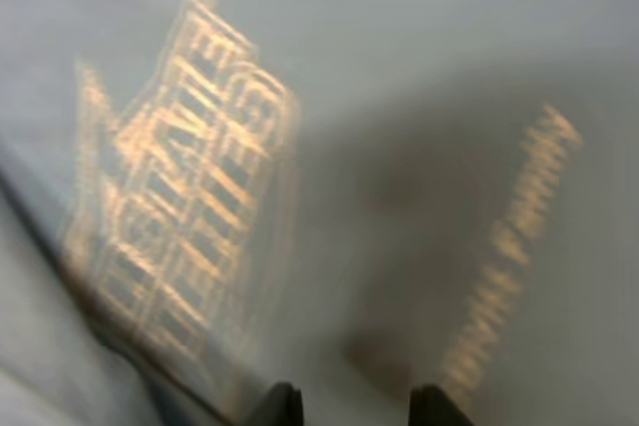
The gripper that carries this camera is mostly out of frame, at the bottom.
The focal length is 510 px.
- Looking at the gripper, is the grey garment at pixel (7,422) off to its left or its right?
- Left
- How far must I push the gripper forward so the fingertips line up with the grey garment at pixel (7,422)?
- 0.021 meters
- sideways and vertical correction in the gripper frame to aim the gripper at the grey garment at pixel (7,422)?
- Left 0.086 meters, down 0.026 meters
